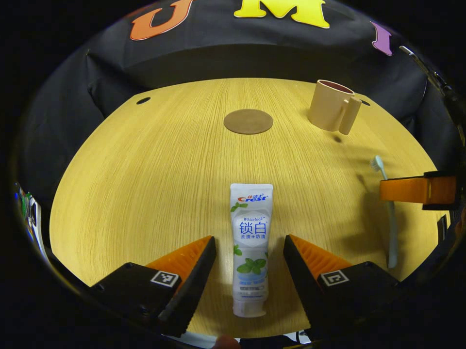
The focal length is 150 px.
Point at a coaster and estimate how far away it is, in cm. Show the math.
Pixel: (248, 121)
Edges: (223, 121), (273, 121)
Size in the image = 273 - 223 = 50 px
True size: about 8.4 cm
Depth = focal length * true size / size in the image = 150 * 8.4 / 50 = 25.2 cm
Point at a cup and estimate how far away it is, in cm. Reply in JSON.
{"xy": [331, 106], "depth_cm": 20.2}
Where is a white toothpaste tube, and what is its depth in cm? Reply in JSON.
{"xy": [251, 242], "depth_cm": 11.5}
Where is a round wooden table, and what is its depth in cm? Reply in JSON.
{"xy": [146, 184], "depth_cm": 16.4}
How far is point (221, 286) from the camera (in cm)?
10.4
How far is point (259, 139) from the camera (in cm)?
21.8
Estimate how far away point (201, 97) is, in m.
0.31
